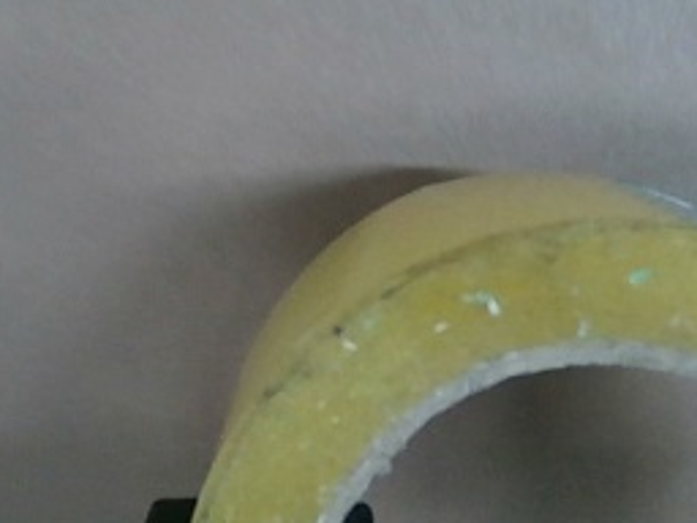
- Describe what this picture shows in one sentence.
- A close view shows part of a yellowish roll of tape with small specks on its side, against a plain grey surface, with dark parts at the bottom edge.
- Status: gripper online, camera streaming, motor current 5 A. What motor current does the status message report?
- The motor current is reported as 5 A.
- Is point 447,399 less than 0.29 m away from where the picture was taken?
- yes
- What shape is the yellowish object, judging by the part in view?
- A round ring
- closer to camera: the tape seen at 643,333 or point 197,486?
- the tape seen at 643,333
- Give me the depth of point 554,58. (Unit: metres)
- 0.189 m
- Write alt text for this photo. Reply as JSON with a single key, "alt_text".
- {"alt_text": "Part of a yellowish roll of tape with a pale inner core, resting on a plain grey surface."}
